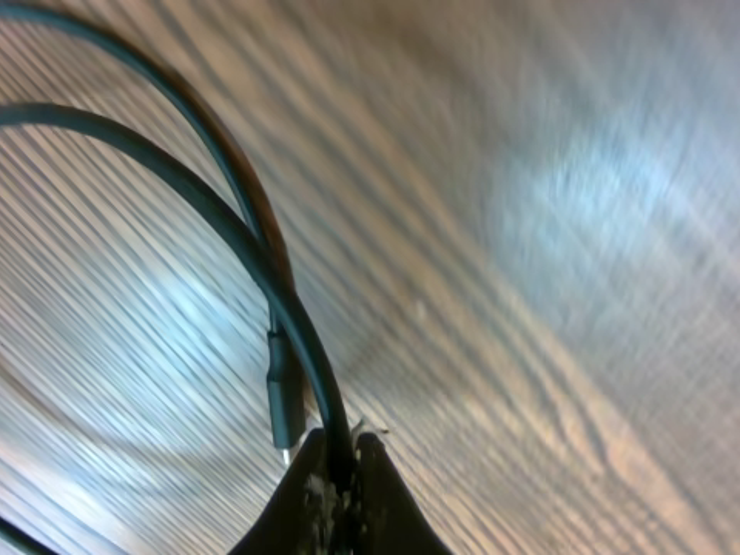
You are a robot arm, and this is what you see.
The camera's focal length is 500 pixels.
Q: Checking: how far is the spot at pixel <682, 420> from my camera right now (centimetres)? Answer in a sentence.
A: I'd estimate 14.1 centimeters.
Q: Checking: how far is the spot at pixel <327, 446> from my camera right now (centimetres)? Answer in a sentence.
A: I'd estimate 8.5 centimeters.
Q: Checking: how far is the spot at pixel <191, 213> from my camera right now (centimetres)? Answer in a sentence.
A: I'd estimate 13.3 centimeters.
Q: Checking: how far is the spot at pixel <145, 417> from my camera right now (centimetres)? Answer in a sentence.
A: I'd estimate 15.9 centimeters.
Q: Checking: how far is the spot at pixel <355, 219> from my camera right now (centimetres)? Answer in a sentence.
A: I'd estimate 13.0 centimeters.
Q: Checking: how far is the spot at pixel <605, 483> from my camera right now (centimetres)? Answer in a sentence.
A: I'd estimate 15.1 centimeters.
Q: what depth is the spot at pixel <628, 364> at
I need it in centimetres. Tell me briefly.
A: Estimated at 13.7 centimeters.
